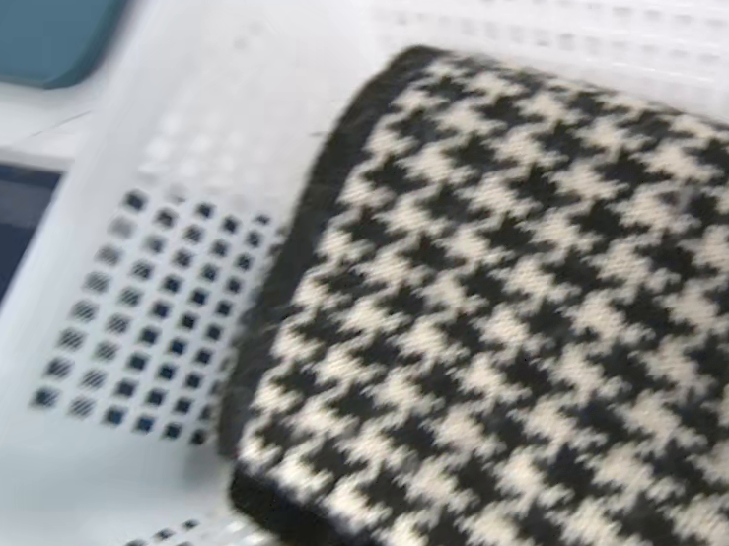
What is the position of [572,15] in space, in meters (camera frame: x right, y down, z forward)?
(0.078, -0.089, 0.239)

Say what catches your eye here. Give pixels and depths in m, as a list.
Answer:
- scarf (550, 345): 0.209 m

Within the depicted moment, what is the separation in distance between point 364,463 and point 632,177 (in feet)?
0.42

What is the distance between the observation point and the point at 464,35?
0.902ft

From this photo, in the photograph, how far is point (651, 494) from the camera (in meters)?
0.18

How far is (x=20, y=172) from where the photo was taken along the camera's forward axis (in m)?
0.41

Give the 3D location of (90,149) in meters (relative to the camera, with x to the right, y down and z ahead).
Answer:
(-0.097, -0.042, 0.253)

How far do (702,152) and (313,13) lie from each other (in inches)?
6.86

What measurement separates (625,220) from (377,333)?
9.2 centimetres

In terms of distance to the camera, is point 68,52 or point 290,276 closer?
point 290,276

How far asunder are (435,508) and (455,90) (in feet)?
0.46

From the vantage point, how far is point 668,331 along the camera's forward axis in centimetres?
19.8

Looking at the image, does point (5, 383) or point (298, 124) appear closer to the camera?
point (5, 383)

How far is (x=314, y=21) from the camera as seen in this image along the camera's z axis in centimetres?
29.9

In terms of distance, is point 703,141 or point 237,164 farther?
point 237,164

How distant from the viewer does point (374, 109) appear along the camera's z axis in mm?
254

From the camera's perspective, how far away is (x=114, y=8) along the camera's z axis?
44.6cm

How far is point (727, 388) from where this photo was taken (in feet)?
0.61
